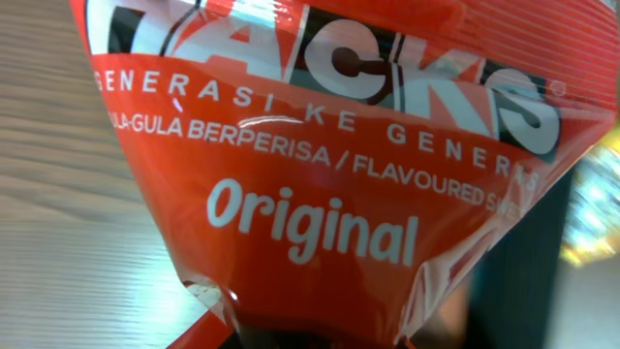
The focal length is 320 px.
Question: Find which of point 594,258 and point 55,25 lies farther from the camera.
Answer: point 594,258

Question: If I drew a straight line from point 87,132 to point 123,273, how long would it be? Answer in meters. Leave out the unit.
Answer: 0.109

Question: For this image, determine the depth of point 123,273. Answer in meters. Leave out the unit.
Answer: 0.237

Question: Please report the distance between the lens and point 89,150. Answer in meters. Leave out the unit.
Answer: 0.227

